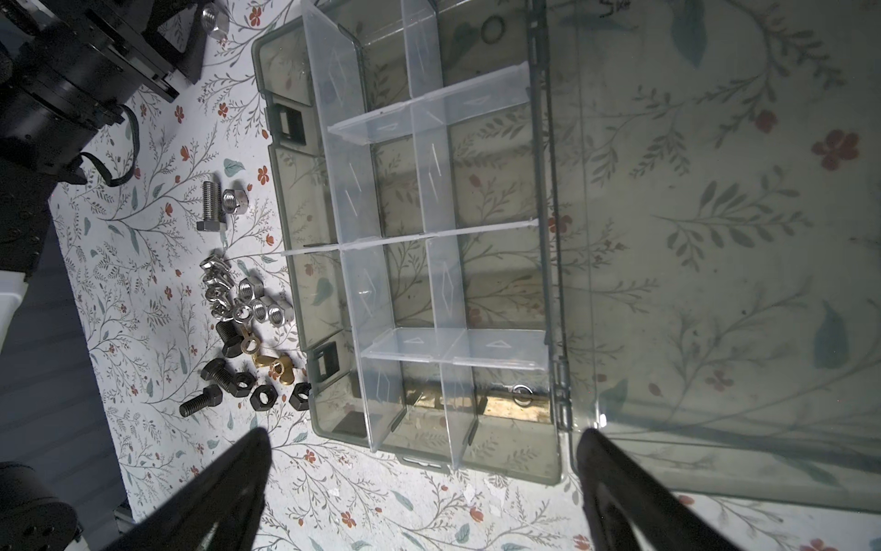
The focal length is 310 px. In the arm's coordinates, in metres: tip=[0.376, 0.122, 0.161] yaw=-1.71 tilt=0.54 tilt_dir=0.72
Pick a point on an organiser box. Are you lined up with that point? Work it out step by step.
Organiser box: at (286, 200)
Spot straight below the gripper: (507, 315)
Offset right in the image ≈ -0.170 m
Offset up in the image ≈ 0.082 m
Image right, in the arm's axes = (cos(yaw), sin(yaw)) = (cos(-1.71), sin(-1.71)) = (-0.139, -0.990)
Image up, in the arm's axes = (-sin(yaw), cos(yaw)) = (0.990, -0.139)
Move = offset right · image right + offset up · image up = -0.170 · (-0.139, -0.990) + 0.082 · (0.990, -0.139) = (0.105, 0.157) m
Target = tip + move = (0.376, 0.122) + (0.105, 0.157) = (0.481, 0.279) m
Distance to move = √(0.105² + 0.157²) = 0.189 m
Lined up (within 0.02 m)? 0.189 ≥ 0.02, so no
